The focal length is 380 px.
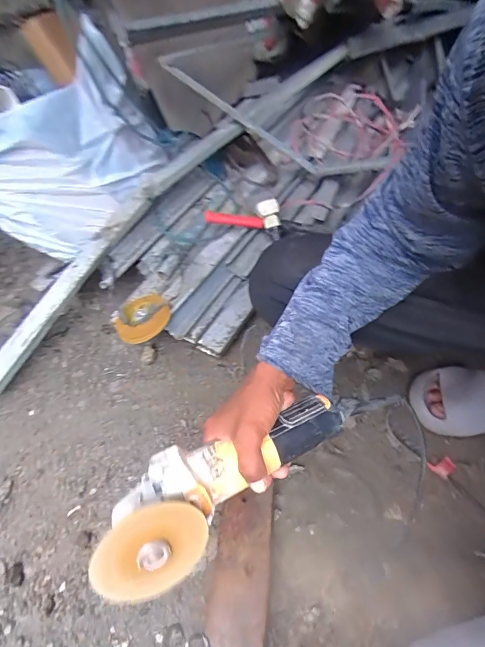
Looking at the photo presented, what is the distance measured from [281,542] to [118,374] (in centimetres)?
42.5

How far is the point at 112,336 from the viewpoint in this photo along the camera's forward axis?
31.75 inches

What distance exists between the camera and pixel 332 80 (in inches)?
48.58

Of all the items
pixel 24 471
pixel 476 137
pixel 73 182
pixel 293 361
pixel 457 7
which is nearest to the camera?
pixel 476 137

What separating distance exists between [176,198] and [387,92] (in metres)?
0.694

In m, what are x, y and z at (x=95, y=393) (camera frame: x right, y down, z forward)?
(-0.287, 0.137, 0.739)

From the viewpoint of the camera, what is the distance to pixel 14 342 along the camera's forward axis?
737mm

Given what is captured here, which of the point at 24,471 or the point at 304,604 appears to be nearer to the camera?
the point at 304,604

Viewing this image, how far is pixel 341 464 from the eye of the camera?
1.986 ft

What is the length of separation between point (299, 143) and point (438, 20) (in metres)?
0.558

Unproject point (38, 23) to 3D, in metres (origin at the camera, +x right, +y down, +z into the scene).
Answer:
(-0.346, -0.508, 0.642)

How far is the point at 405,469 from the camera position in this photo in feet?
1.990

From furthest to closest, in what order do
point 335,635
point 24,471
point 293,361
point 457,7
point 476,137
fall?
point 457,7, point 24,471, point 335,635, point 293,361, point 476,137

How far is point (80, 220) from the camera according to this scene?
30.03 inches

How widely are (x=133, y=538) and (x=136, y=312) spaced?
0.468 metres

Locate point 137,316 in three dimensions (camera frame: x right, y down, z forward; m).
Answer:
(-0.199, -0.013, 0.721)

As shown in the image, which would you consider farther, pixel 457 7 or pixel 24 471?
pixel 457 7

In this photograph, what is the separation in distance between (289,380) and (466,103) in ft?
0.933

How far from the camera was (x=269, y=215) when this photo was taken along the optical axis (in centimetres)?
79.4

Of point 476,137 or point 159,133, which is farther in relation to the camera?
point 159,133

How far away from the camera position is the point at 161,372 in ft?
2.475

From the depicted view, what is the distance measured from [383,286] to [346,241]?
0.066 metres

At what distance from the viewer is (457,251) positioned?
389 mm
